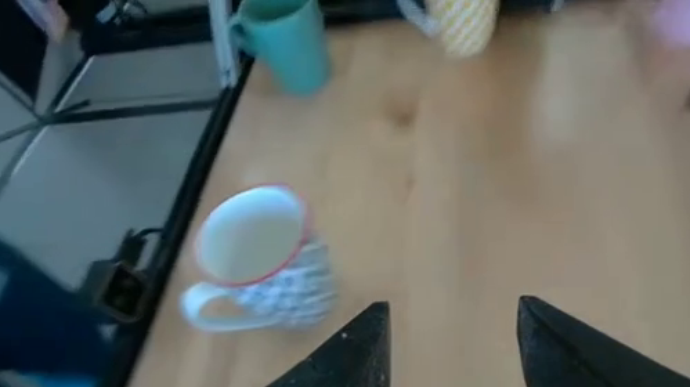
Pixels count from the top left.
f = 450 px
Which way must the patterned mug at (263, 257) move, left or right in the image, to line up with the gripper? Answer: Right
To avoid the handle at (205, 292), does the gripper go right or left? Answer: Right
